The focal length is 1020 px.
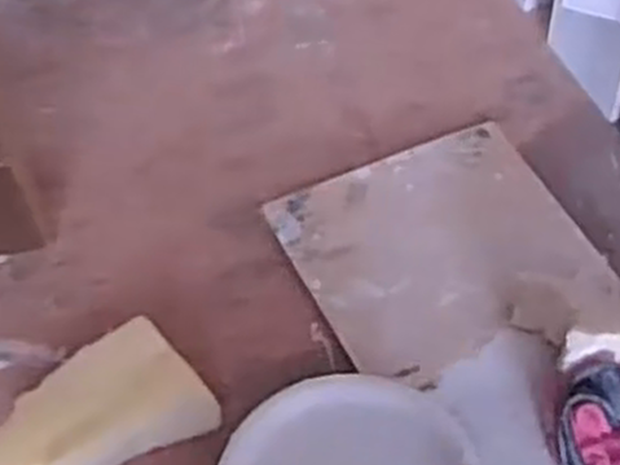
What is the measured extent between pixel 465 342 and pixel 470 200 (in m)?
0.145

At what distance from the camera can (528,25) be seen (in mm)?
1015

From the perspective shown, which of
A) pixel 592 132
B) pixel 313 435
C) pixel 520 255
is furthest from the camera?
pixel 592 132

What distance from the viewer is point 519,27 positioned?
1013 millimetres

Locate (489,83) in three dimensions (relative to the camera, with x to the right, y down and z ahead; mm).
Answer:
(173, -143, 984)

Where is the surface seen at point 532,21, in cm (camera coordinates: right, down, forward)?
(22.0, -20.9, 101.3)

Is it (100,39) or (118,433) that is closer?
(118,433)

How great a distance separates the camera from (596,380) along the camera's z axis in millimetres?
713

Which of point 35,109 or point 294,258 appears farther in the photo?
point 35,109

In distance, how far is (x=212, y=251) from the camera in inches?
33.22

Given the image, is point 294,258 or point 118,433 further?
point 294,258

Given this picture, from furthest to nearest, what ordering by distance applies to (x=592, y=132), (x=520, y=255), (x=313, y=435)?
(x=592, y=132)
(x=520, y=255)
(x=313, y=435)

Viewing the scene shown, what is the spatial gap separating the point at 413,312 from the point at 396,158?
0.155 meters

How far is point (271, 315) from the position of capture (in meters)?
0.795

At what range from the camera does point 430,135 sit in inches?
36.02

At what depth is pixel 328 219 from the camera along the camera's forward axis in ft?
2.838

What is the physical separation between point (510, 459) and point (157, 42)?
504mm

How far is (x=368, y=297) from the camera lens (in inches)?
32.39

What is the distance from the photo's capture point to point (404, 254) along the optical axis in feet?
2.773

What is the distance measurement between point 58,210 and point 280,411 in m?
0.280

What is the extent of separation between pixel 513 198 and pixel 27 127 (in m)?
0.408

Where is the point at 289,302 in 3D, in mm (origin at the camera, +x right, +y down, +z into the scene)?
(-15, 55, 809)

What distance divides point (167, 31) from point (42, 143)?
0.552 feet
